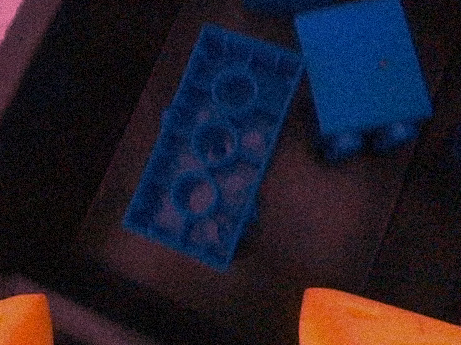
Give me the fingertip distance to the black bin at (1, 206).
5.7 centimetres

